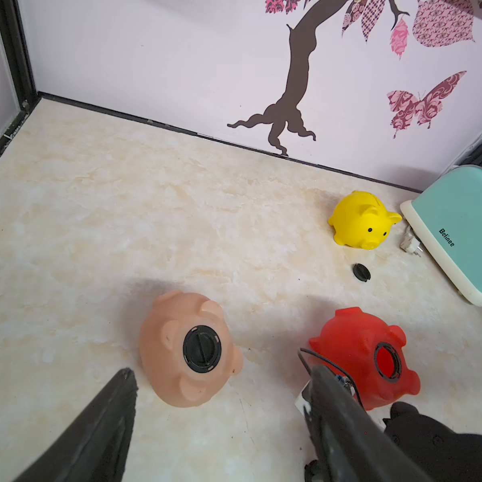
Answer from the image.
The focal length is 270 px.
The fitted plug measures 4.3 cm across.
